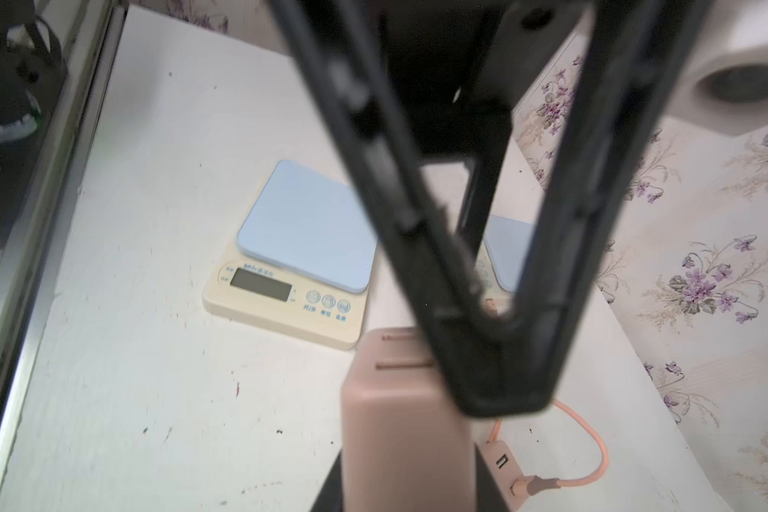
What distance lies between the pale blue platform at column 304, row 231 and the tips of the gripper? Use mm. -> 263 mm
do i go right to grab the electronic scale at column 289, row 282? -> no
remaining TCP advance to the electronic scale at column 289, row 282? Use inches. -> 8 in
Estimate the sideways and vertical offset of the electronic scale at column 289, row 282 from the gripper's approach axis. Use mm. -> 114 mm to the left / 49 mm down
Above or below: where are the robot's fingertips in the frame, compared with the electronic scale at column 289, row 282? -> below
